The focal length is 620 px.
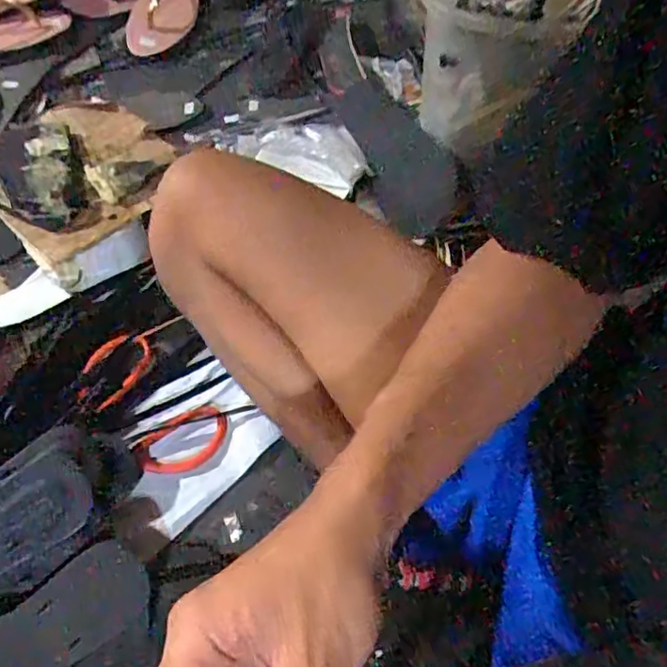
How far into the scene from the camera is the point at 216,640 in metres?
0.233

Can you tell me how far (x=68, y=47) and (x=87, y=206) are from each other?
460 mm

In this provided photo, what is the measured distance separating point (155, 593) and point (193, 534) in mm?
57

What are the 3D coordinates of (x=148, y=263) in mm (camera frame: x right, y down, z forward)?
(-204, -75, 653)

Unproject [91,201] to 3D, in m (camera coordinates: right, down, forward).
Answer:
(-0.249, -0.134, 0.607)

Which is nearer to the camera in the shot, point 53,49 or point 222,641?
point 222,641

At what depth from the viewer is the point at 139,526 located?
1.753 feet

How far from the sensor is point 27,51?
869 millimetres

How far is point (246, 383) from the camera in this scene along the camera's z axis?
464 millimetres

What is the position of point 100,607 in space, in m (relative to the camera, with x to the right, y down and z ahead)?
(-0.197, 0.230, 0.498)

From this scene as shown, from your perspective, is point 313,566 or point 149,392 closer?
point 313,566

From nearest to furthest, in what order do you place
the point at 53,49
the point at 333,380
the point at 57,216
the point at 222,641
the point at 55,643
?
the point at 222,641 < the point at 333,380 < the point at 55,643 < the point at 57,216 < the point at 53,49

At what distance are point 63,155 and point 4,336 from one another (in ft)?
0.656

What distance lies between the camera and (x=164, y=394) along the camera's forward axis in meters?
0.598

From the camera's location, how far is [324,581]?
0.251 m

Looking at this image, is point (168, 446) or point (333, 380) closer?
point (333, 380)

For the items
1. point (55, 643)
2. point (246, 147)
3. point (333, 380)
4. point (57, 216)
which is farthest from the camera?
point (246, 147)

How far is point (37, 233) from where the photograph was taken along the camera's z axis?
579 mm

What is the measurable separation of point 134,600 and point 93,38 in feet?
2.757

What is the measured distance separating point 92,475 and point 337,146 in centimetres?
48.6

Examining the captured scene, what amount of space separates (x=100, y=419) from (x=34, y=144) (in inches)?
11.72

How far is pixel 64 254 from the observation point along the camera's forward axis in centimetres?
57.4

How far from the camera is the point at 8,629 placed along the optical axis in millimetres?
475
